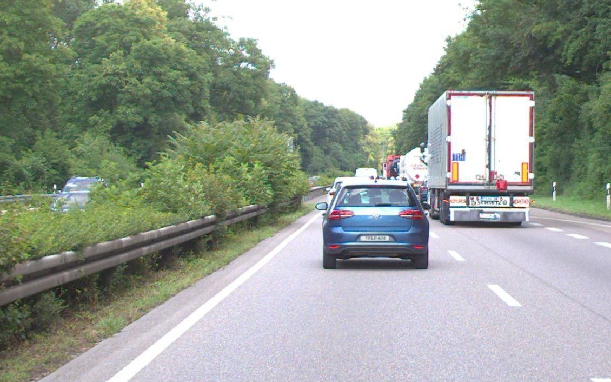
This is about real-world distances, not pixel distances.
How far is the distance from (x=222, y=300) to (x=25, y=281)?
258 inches

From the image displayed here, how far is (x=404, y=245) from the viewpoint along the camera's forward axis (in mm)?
28595

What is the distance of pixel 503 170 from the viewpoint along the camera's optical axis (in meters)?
53.2

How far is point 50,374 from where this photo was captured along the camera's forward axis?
1417 centimetres

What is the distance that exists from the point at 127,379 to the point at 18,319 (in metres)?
1.77

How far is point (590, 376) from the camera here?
13.9 m

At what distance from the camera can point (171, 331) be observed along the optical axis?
17577 millimetres

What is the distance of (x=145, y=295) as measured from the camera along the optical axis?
21716 millimetres

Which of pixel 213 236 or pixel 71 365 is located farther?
pixel 213 236

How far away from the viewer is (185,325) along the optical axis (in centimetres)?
1827

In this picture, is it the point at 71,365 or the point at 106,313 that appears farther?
the point at 106,313

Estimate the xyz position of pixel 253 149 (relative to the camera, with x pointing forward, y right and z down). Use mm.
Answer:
(51912, -1444, -1156)

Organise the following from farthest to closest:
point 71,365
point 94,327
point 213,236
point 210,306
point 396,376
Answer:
point 213,236 > point 210,306 > point 94,327 > point 71,365 > point 396,376

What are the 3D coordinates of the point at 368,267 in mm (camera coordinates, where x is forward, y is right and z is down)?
(29805, 1010, 1220)

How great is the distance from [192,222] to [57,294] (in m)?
11.2

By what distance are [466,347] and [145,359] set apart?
9.59 ft

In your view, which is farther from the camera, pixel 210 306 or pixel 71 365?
pixel 210 306

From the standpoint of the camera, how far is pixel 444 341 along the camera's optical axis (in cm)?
1679

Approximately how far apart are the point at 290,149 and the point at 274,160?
9.05 ft

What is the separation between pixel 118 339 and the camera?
17.0 m

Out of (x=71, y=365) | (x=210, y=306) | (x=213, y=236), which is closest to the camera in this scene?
(x=71, y=365)

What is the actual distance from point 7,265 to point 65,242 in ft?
8.95

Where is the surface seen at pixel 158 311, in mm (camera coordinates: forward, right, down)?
(19966, -1579, 1289)
